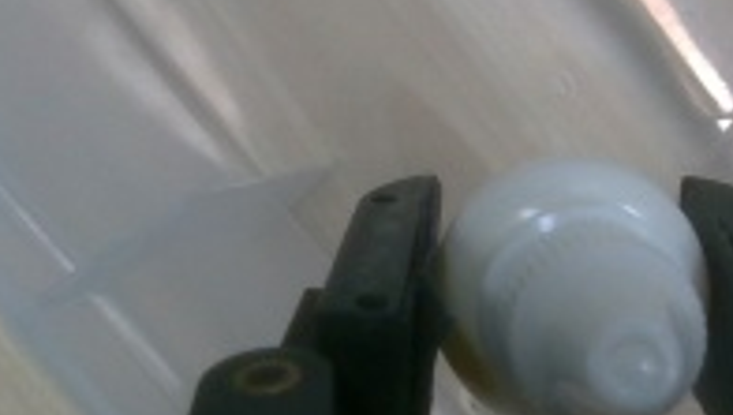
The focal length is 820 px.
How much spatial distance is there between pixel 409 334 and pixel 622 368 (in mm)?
19

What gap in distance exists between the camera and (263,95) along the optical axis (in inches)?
7.77

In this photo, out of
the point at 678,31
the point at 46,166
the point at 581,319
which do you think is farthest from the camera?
the point at 46,166

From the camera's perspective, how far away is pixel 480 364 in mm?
84

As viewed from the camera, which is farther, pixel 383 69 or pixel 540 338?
pixel 383 69

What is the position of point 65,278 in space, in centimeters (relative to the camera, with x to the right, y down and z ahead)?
(-7.2, 1.7, 21.0)

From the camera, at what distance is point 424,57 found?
19.1 cm

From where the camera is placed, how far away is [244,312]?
205 mm

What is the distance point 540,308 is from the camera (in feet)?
0.250

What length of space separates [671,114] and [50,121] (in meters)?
0.148

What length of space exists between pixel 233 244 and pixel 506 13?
8.6 cm

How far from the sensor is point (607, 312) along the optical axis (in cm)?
7.2

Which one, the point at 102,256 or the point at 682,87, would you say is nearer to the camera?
the point at 682,87

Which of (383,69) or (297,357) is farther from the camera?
(383,69)

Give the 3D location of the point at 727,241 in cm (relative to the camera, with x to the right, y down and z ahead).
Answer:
(4.0, 0.4, 8.5)

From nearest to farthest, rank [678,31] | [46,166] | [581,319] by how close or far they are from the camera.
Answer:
[581,319], [678,31], [46,166]

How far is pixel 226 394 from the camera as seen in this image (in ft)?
0.229

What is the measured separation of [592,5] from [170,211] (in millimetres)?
112

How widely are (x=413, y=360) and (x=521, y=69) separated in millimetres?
124

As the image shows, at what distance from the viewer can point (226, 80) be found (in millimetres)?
198

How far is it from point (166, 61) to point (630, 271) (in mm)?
150

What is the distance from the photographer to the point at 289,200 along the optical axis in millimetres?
200

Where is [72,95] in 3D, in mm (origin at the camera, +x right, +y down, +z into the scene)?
(-69, -27, 204)
